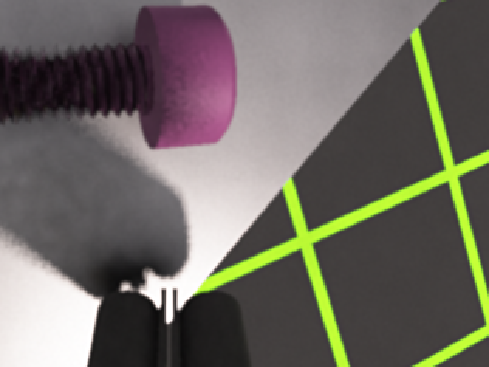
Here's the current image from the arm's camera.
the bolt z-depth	9 centimeters
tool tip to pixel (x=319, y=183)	6 centimeters
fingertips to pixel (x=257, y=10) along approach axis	5 centimeters
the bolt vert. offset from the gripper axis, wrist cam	5 centimeters up
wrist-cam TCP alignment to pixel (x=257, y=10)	2 centimeters right and 6 centimeters up
